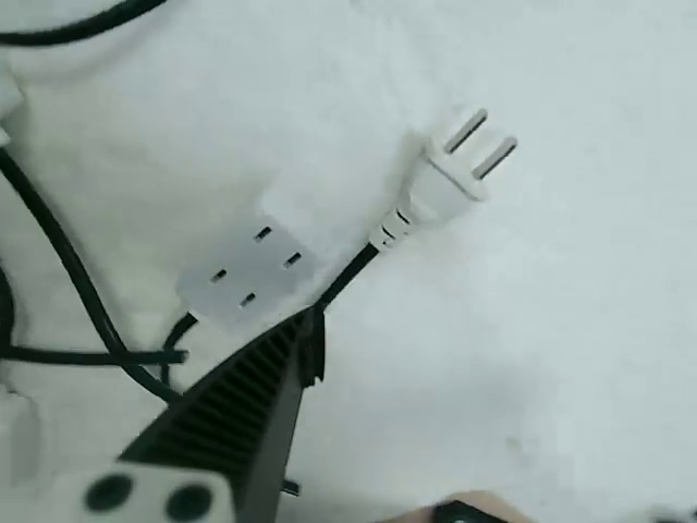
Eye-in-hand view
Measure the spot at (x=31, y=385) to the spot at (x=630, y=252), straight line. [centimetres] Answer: 23.4 centimeters
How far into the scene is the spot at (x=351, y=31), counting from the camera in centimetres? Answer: 13.3 centimeters
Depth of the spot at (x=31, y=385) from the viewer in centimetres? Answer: 20.6 centimeters
